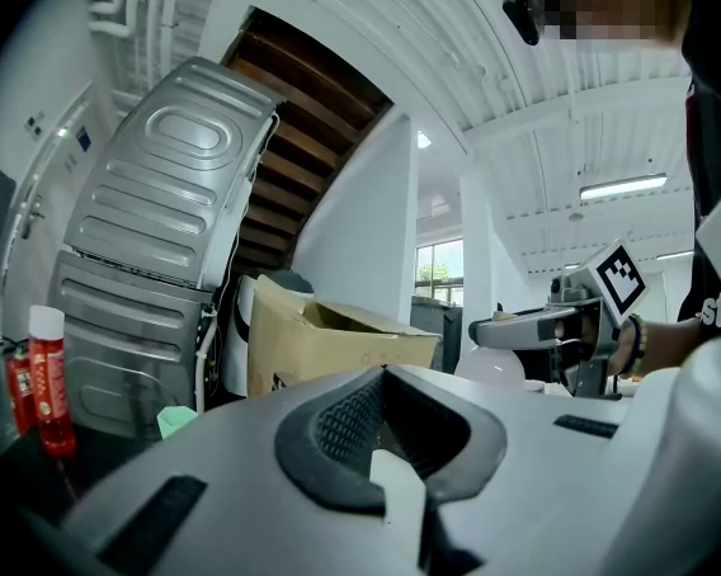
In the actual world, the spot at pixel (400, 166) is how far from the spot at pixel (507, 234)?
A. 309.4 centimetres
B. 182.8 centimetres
A
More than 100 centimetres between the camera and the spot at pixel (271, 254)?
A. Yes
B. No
A
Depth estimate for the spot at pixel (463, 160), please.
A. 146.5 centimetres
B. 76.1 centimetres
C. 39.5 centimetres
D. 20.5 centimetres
A
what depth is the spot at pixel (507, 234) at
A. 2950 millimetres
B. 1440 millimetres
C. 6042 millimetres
A
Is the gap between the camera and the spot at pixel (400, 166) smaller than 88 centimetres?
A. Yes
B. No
B
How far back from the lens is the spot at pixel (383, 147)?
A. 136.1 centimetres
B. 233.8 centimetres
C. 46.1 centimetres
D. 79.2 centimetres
A
